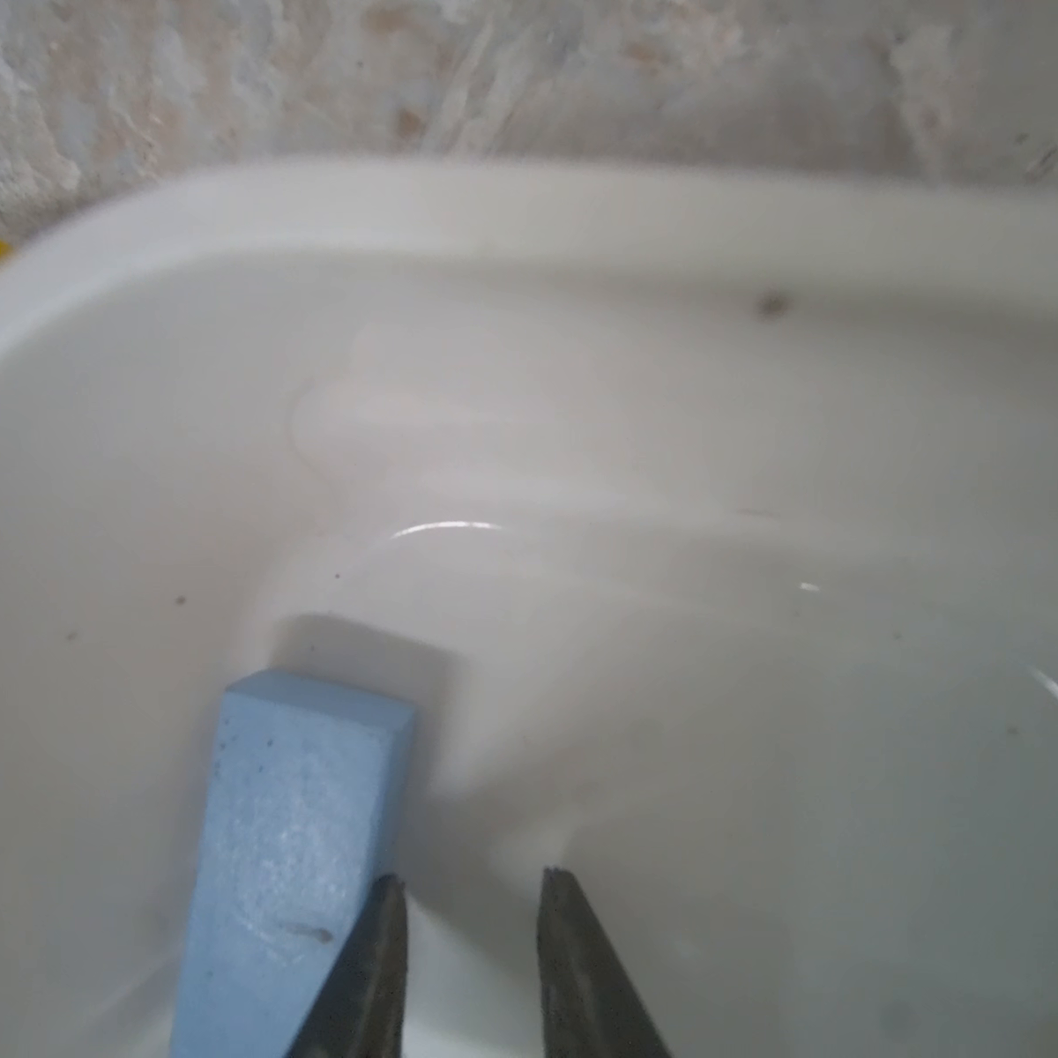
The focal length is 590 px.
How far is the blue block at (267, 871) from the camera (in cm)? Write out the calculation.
Physical size ~ 2.7 cm
Endpoints: (199, 861), (369, 886)
Apparent size = sqrt((369 - 199)**2 + (886 - 861)**2) = 172 px
Distance from the camera = focal length * physical size / apparent size = 590 * 2.7 / 172 = 9.3 cm
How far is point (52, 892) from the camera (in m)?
0.078
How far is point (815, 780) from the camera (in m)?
0.090
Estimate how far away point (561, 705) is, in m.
0.097
